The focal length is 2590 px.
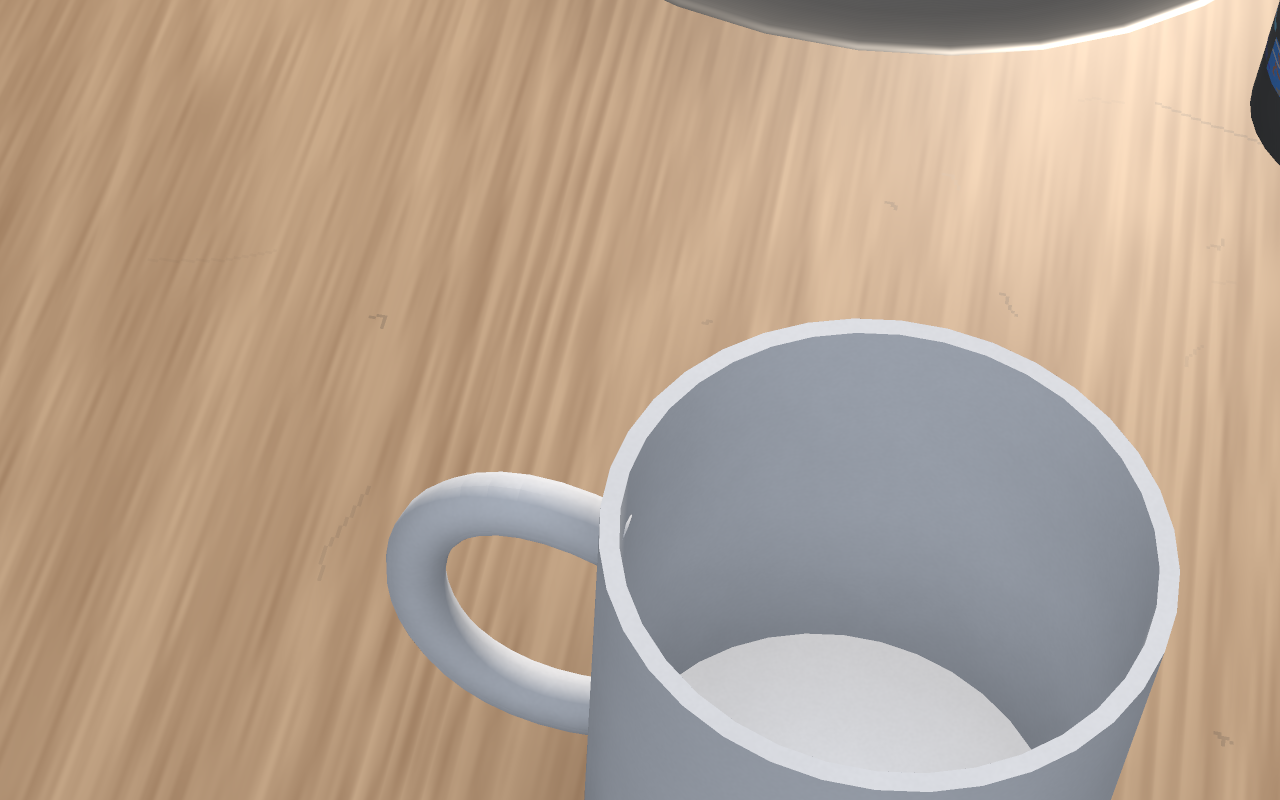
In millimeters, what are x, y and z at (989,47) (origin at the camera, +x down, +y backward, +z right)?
(-75, -549, 74)

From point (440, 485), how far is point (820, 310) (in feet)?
0.470

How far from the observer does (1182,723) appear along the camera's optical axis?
470 mm

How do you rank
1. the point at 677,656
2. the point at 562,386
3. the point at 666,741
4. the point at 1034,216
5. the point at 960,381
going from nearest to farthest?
the point at 666,741
the point at 960,381
the point at 677,656
the point at 562,386
the point at 1034,216

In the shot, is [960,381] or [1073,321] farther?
[1073,321]

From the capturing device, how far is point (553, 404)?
0.510 meters

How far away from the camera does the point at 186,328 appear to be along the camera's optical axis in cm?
51.8

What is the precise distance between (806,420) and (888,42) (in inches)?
5.91

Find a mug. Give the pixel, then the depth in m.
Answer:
[834, 579], 0.460 m

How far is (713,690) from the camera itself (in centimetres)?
46.5

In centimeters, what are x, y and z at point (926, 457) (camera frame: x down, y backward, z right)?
(1.0, -43.0, 4.8)

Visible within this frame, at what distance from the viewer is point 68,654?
46.9 cm

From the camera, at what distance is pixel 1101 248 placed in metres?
0.543

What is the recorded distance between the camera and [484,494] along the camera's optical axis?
400 millimetres

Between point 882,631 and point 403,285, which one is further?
point 403,285

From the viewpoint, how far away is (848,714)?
46.3cm

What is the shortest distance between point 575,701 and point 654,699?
0.069 meters

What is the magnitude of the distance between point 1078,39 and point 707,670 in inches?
6.76
